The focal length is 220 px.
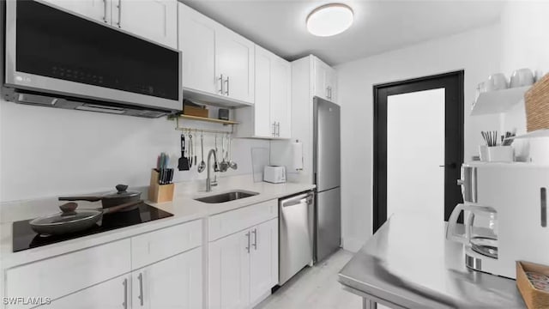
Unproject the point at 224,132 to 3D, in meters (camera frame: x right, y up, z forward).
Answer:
(-0.52, 0.23, 2.29)

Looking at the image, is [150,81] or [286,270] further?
[286,270]

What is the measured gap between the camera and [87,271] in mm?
958

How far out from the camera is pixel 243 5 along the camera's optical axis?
1.82 metres

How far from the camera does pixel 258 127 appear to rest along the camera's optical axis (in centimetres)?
229

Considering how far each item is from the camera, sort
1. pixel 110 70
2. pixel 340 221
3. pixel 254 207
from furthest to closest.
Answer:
pixel 340 221 → pixel 254 207 → pixel 110 70

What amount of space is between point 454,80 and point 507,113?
2.96 ft

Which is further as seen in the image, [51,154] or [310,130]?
[310,130]

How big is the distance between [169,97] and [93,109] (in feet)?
1.51

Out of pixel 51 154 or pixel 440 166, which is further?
pixel 440 166

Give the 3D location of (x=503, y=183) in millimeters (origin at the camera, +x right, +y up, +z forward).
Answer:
(758, -95, 736)

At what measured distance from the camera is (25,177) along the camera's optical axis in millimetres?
1248

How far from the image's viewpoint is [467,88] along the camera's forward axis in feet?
7.44

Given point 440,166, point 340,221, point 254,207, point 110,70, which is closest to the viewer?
point 110,70

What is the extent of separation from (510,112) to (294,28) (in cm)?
182

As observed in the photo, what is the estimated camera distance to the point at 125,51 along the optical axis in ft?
4.27

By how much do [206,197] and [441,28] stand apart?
2.81 meters

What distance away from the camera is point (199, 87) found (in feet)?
5.81

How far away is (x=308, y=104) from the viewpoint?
8.55 ft

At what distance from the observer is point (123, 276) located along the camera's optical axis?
3.50ft

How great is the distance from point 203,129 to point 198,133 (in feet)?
0.22

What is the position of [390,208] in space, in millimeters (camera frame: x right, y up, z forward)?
(1442, -665, 2752)

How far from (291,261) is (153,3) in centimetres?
235
